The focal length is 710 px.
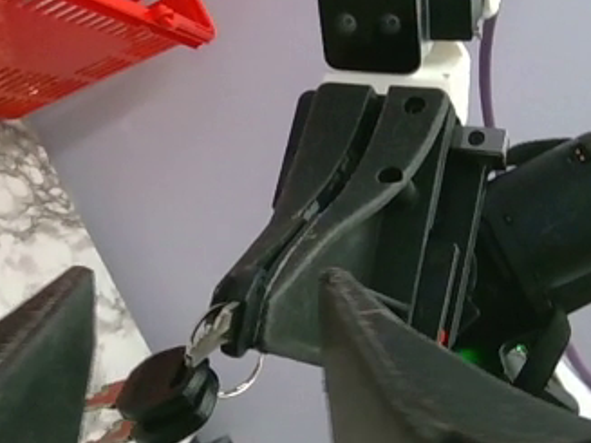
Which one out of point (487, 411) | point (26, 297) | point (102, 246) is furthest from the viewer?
point (102, 246)

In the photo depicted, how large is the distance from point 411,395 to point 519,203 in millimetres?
242

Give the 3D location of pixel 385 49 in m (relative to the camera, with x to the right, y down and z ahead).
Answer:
(0.035, -0.068, 0.281)

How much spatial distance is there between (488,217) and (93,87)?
60.5 cm

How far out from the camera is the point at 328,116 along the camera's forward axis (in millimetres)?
254

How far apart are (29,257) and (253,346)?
1.787 ft

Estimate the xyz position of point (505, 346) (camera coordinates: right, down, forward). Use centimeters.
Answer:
(9.8, 5.8, 34.2)

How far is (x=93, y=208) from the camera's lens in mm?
828

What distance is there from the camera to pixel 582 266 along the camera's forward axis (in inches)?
12.44

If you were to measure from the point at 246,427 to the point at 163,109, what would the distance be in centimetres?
39.2

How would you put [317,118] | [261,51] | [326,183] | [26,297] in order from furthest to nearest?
[261,51]
[26,297]
[317,118]
[326,183]

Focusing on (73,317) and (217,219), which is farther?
(217,219)

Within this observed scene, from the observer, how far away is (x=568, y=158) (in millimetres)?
315

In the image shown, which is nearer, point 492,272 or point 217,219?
point 492,272

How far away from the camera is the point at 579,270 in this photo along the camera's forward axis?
31.7 cm

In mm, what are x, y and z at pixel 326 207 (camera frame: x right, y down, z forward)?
(9, -5, 226)

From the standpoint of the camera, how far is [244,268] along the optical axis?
189 millimetres

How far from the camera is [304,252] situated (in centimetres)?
19.8

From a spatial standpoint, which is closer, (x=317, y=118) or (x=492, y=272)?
(x=317, y=118)

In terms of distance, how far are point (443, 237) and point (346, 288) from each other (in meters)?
0.130

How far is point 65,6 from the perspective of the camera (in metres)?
0.494

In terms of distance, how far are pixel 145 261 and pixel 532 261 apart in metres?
0.589

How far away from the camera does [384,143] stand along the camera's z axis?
0.788 feet
